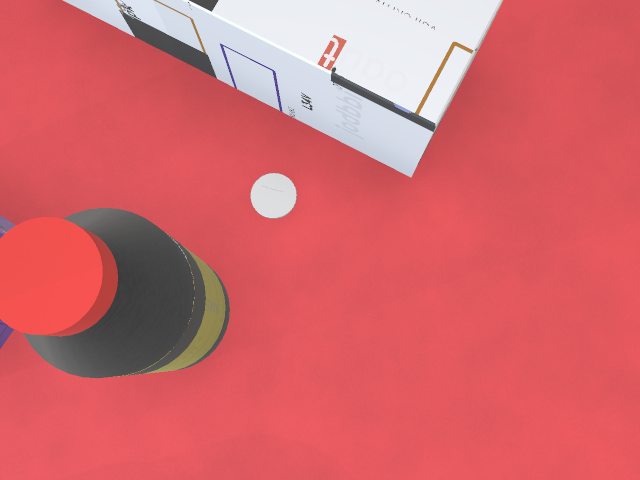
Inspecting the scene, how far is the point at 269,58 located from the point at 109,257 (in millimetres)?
123

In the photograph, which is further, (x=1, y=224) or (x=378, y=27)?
(x=1, y=224)

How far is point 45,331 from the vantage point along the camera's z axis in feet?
0.56

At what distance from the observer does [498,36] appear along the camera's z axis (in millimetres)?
339

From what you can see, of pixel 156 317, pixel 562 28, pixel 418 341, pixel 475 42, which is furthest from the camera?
pixel 562 28

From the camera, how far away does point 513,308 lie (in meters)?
0.32

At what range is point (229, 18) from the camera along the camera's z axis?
0.26 meters

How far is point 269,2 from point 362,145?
8.2 cm

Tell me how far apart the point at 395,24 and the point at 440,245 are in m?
0.11

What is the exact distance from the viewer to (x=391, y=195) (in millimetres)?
326

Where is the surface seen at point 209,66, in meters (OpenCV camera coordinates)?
(-0.052, -0.081, 0.321)

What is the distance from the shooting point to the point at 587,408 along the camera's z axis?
12.18 inches

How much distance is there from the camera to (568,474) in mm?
305

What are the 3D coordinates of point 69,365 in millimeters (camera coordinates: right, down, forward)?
(-76, 38, 207)

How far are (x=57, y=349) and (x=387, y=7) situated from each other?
168 mm

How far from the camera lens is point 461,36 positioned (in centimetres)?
25.7

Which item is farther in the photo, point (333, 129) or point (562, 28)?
point (562, 28)

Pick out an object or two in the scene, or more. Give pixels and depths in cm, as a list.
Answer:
- coin (273, 195): 32.5 cm
